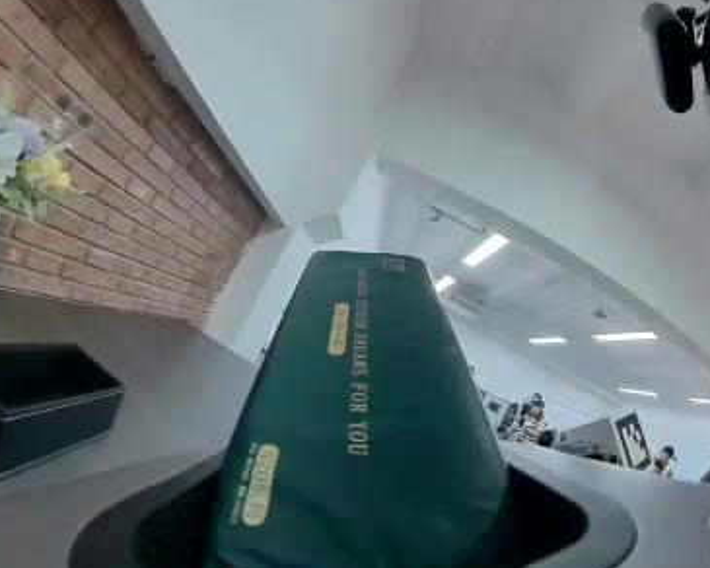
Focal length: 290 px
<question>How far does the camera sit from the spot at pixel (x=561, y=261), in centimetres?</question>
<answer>The spot at pixel (x=561, y=261) sits about 169.2 centimetres away.</answer>
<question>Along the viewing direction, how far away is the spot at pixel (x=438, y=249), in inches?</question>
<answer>It's 186.9 inches away.</answer>
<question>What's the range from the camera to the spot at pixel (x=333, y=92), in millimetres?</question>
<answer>Its depth is about 1280 millimetres.</answer>
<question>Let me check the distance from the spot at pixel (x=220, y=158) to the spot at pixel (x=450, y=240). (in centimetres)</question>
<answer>It comes to 378.8 centimetres.</answer>
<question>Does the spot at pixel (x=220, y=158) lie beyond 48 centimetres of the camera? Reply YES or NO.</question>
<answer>YES</answer>
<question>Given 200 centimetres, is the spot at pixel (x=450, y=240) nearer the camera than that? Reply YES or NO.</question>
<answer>NO</answer>
